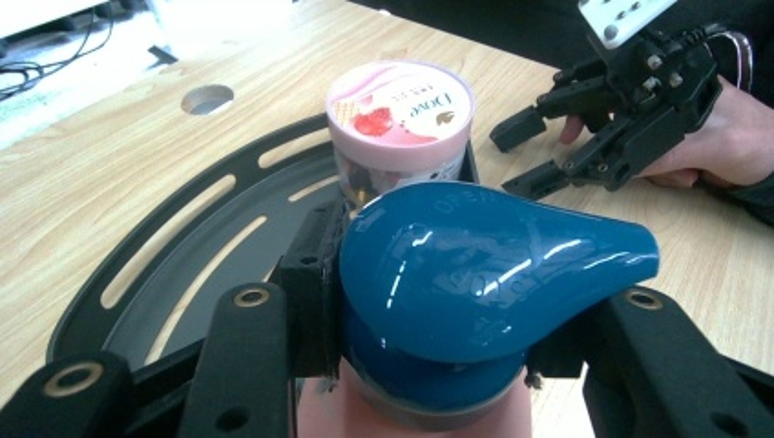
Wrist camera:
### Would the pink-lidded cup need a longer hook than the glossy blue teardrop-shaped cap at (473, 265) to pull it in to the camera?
yes

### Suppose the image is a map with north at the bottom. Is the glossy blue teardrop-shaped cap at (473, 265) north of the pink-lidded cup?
yes

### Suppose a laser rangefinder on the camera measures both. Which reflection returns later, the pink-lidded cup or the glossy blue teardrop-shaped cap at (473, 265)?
the pink-lidded cup

